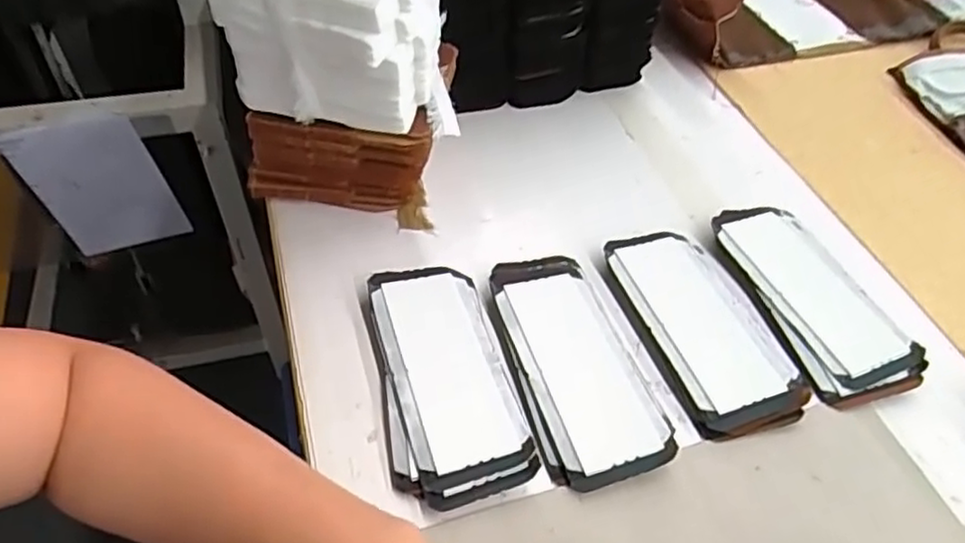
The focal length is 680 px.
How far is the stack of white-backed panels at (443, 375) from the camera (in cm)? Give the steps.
Edge pixels: (403, 270), (486, 497)
Actual size ≈ 15.8 cm
Size in pixels = √((486 − 403)² + (497 − 270)²) = 242 px
Distance = focal length × actual size / size in pixels = 680 × 15.8 / 242 = 44.4 cm
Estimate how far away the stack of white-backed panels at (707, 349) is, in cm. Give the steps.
Edge pixels: (636, 236), (769, 428)
Actual size ≈ 16.7 cm
Size in pixels = √((769 − 636)² + (428 − 236)²) = 234 px
Distance = focal length × actual size / size in pixels = 680 × 16.7 / 234 = 48.5 cm
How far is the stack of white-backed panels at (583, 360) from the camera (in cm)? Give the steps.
Edge pixels: (537, 259), (619, 481)
Actual size ≈ 16.1 cm
Size in pixels = √((619 − 537)² + (481 − 259)²) = 237 px
Distance = focal length × actual size / size in pixels = 680 × 16.1 / 237 = 46.2 cm
